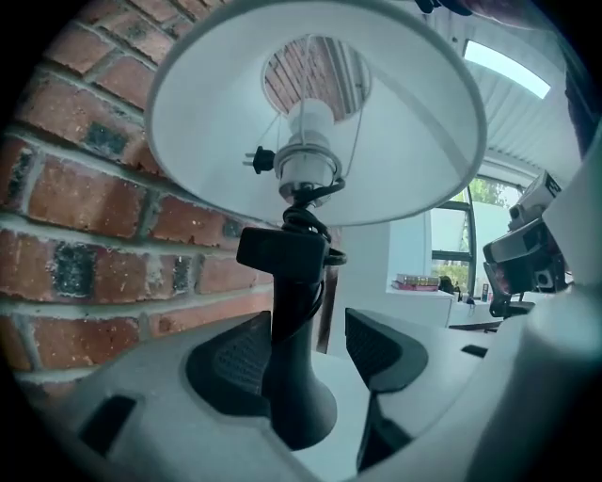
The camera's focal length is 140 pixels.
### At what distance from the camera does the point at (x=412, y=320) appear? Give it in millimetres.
533 millimetres.

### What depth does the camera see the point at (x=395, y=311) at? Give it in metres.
The depth is 0.573 metres.

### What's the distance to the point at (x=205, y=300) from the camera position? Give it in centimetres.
That's 15.1 centimetres.

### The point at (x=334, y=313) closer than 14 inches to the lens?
No.

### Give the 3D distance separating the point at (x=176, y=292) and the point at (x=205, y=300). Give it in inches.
I get 1.6 inches.

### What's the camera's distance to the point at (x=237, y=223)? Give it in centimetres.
It's roughly 20.1 centimetres from the lens.

